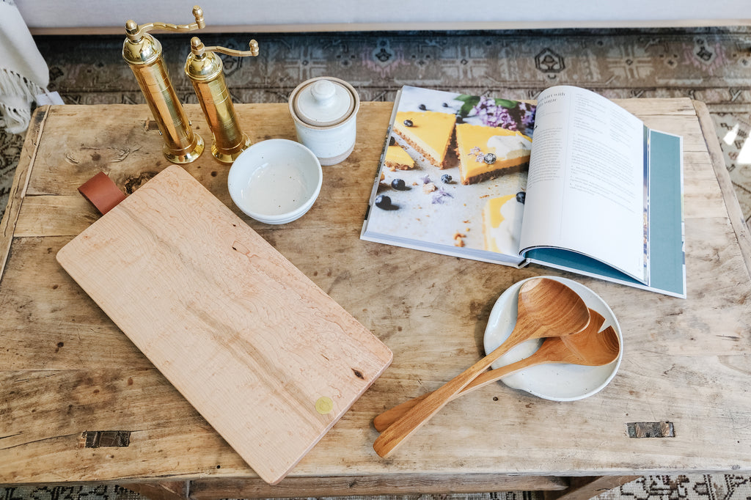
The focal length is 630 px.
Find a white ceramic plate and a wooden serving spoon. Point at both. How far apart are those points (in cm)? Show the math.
White ceramic plate: at (554, 372), depth ≈ 78.2 cm
Wooden serving spoon: at (546, 352), depth ≈ 78.5 cm
Gap in the image plane ≈ 2.5 cm
Depth gap = 78.5 - 78.2 = 0.3 cm
Straight-line distance = sqrt(gap in the image plane^2 + depth gap^2) = sqrt(2.5^2 + 0.3^2) = 2.5 cm
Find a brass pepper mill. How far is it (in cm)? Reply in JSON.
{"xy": [163, 88], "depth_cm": 80.9}
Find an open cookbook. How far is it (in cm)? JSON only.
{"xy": [534, 185], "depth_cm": 86.3}
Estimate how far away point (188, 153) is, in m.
0.904
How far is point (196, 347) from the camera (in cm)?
76.1
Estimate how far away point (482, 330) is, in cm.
81.0
